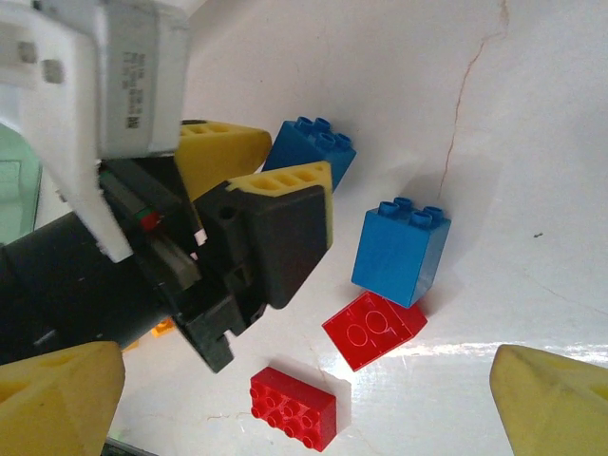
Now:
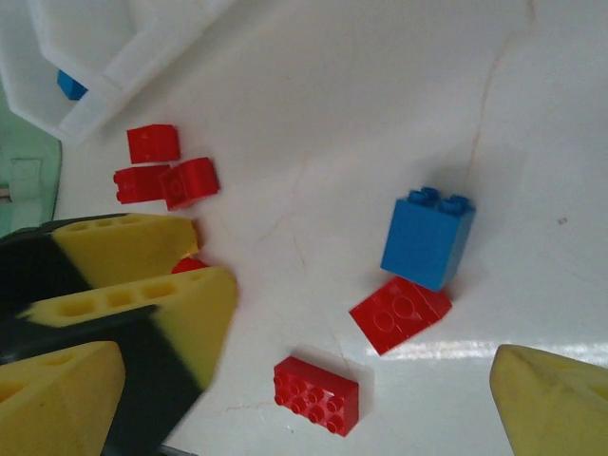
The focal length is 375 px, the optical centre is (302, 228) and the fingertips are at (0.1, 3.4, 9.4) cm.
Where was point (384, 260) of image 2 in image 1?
[354, 275]
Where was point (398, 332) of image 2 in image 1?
[372, 347]
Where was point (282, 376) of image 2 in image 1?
[259, 388]
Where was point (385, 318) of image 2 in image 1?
[358, 333]
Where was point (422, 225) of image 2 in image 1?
[392, 239]
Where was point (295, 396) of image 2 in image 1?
[272, 409]
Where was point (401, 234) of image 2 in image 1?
[371, 248]
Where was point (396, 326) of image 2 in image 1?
[370, 341]
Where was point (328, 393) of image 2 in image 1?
[304, 407]
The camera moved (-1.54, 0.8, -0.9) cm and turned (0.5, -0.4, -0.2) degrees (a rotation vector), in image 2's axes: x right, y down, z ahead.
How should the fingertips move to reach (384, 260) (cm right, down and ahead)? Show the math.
In image 1: (354, 275)
Lens distortion: small
Corrected for the turn = (354, 275) rotated by (-0.5, 0.4, 0.2) degrees = (357, 279)
Shift in x = 357 - 384 = -27 px
Pixels from centre = 357 - 302 = 55 px
Depth = (focal length * move right - pixels from centre * move ahead) / shift = (375 * (-1.54) - 55 * (-0.9)) / (-27) = (-577.5 - (-49.5)) / (-27) = -528 / (-27) = 19.6 cm
Right of the camera = (x - centre x) * depth / focal length = (384 - 302) * 19.6 / 375 = 4.3 cm
Down from the camera = (y - centre y) * depth / focal length = (260 - 228) * 19.6 / 375 = 1.7 cm
From the fingertips = (right, down, depth) - fingertips = (4.3, 1.7, 19.6) - (0.1, 3.4, 9.4) = (4.2, -1.7, 10.2) cm
Would the fingertips close on that exact spot? no
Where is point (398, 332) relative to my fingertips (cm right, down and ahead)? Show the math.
In image 1: (372, 347)
Lens distortion: small
Corrected for the turn = (372, 347) rotated by (-0.5, 0.4, 0.2) degrees = (374, 351)
Shift in x = 374 - 398 = -24 px
Pixels from centre = 374 - 302 = 72 px
Depth = (focal length * move right - pixels from centre * move ahead) / shift = (375 * (-1.54) - 72 * (-0.9)) / (-24) = (-577.5 - (-64.8)) / (-24) = -512.7 / (-24) = 21.4 cm
Right of the camera = (x - centre x) * depth / focal length = (398 - 302) * 21.4 / 375 = 5.5 cm
Down from the camera = (y - centre y) * depth / focal length = (332 - 228) * 21.4 / 375 = 5.9 cm
From the fingertips = (right, down, depth) - fingertips = (5.5, 5.9, 21.4) - (0.1, 3.4, 9.4) = (5.4, 2.5, 12.0) cm
Would the fingertips close on that exact spot? no
